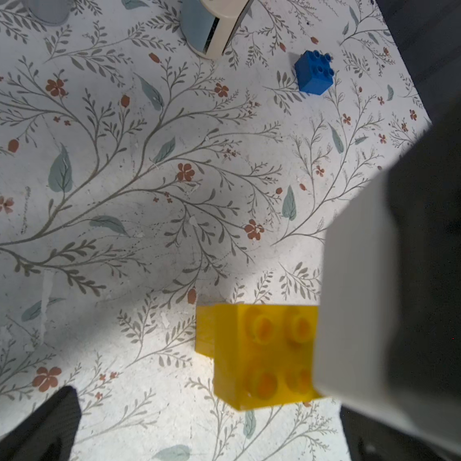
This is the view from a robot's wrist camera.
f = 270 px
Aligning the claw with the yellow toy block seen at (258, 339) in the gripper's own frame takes 2 cm right and 2 cm up.
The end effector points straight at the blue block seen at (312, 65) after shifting 11 cm right and 11 cm up.
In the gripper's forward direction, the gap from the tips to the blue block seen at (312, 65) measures 28 cm.
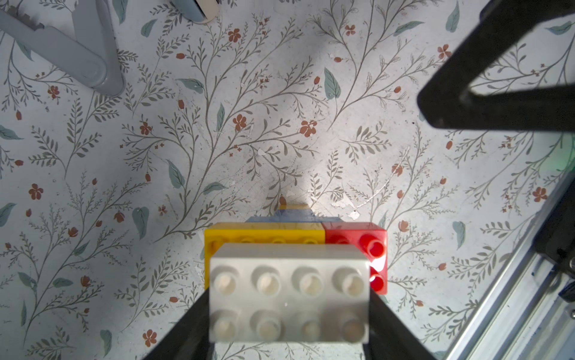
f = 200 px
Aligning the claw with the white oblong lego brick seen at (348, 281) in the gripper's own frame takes 2 cm right and 2 cm up.
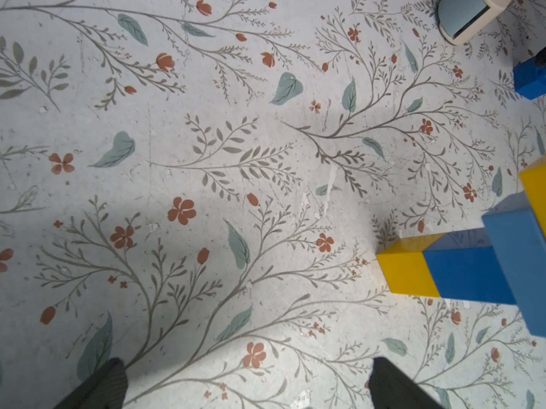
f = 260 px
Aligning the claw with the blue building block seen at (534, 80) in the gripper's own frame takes 33 cm right and 10 cm up.
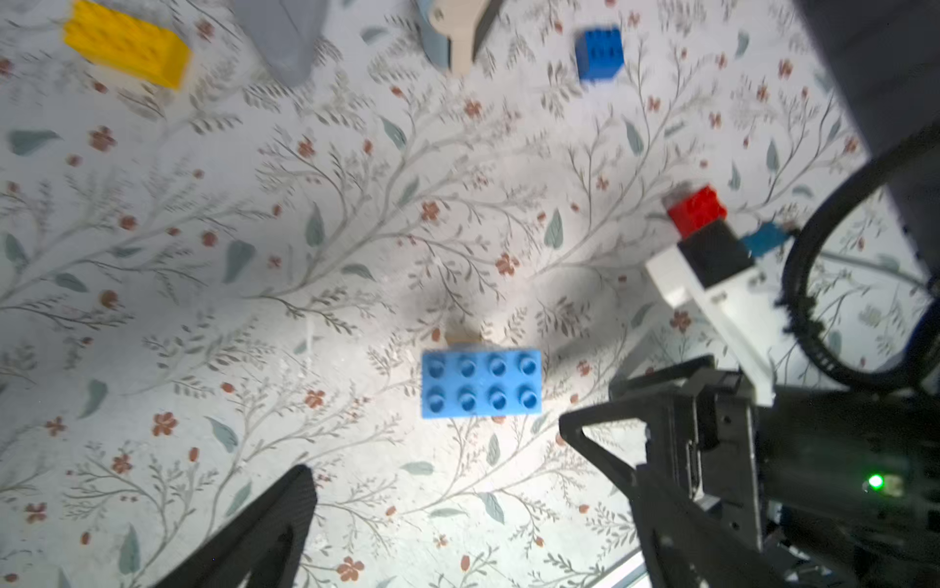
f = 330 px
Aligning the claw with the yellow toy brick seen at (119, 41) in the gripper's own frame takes 25 cm left and 13 cm up.
